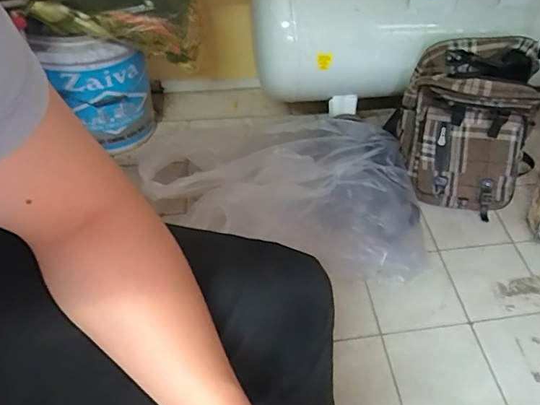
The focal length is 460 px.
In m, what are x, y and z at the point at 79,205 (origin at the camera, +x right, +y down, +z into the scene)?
(-0.119, 0.002, 0.307)

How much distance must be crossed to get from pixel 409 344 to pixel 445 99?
52.8 cm

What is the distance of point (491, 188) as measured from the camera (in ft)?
3.489

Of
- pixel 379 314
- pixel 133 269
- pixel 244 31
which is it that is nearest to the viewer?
pixel 133 269

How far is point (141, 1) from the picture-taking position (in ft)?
3.149

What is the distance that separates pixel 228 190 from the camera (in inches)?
32.22

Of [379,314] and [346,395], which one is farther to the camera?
[379,314]

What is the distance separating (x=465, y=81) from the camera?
918 millimetres

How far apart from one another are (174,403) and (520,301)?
0.854 metres

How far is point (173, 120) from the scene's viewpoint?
142.0cm

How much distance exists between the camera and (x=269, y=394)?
410mm

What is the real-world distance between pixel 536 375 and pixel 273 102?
1.007m

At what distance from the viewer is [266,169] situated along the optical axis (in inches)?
35.34

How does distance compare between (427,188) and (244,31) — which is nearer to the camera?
(427,188)

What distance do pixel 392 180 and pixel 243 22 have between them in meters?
0.609

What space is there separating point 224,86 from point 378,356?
95.0 cm

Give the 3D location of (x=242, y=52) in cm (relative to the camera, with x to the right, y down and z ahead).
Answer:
(-7.4, -42.7, 134.1)

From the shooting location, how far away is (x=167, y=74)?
1465mm

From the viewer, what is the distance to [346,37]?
1.056 metres

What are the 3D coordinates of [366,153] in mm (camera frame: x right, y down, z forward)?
(224, -113, 1041)

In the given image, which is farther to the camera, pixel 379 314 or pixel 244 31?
pixel 244 31

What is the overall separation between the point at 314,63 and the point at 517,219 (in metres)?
0.634

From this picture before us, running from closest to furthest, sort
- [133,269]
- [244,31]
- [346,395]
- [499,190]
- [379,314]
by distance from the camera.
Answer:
[133,269] < [346,395] < [379,314] < [499,190] < [244,31]
